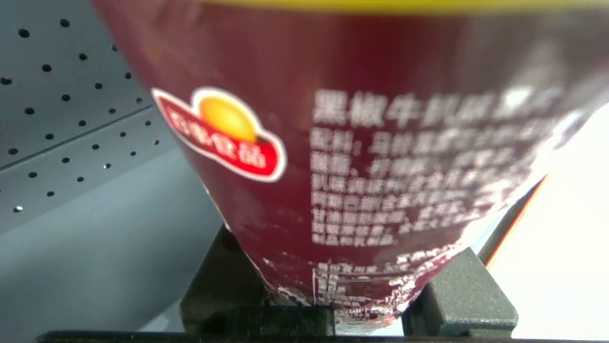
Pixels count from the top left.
<question>i need the depth for the point at (170, 147)
[1] 0.615 meters [2] 0.331 meters</question>
<answer>[2] 0.331 meters</answer>
<question>i need the depth for the point at (31, 64)
[1] 0.214 meters [2] 0.987 meters [3] 0.100 meters [4] 0.460 meters</question>
<answer>[1] 0.214 meters</answer>
<question>i need the depth for the point at (55, 24)
[1] 0.212 meters [2] 0.378 meters</question>
<answer>[1] 0.212 meters</answer>
<question>i need the depth for the point at (140, 97)
[1] 0.185 meters [2] 0.280 meters</question>
<answer>[2] 0.280 meters</answer>
